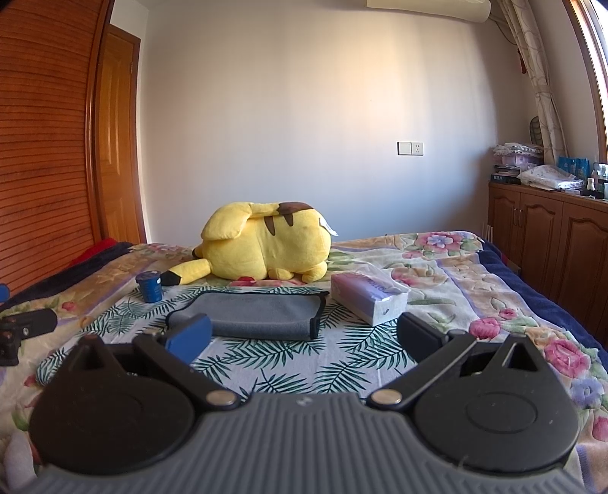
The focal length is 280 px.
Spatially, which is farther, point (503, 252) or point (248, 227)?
point (503, 252)

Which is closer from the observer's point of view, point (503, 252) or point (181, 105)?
point (503, 252)

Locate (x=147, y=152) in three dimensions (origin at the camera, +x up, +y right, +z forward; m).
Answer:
(0.697, -1.147, 1.729)

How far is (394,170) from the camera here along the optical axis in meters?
1.617

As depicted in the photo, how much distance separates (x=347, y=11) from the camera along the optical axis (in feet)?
4.420

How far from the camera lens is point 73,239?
0.749 meters

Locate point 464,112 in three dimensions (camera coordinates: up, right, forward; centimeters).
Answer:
(87.8, 102.9, 144.7)

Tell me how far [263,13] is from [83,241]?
176.3cm

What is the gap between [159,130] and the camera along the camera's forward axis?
1.678 m

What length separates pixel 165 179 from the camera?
1.776 metres

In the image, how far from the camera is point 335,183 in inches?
66.31

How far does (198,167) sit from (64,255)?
1184mm

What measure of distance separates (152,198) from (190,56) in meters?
1.078

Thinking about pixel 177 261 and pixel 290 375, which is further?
pixel 177 261

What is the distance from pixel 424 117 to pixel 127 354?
1.845 metres

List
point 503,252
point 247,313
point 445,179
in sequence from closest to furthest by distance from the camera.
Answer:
point 247,313 < point 503,252 < point 445,179

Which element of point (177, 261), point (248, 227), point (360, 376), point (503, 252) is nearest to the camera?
point (360, 376)

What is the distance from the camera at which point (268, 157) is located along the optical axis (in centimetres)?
167.9

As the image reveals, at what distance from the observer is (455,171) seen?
1.562m

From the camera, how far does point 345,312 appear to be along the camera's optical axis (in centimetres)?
54.3

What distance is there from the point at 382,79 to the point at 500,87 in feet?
2.870

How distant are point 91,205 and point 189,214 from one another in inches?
39.67

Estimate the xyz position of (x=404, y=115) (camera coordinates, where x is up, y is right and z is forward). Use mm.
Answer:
(818, 607, 1519)
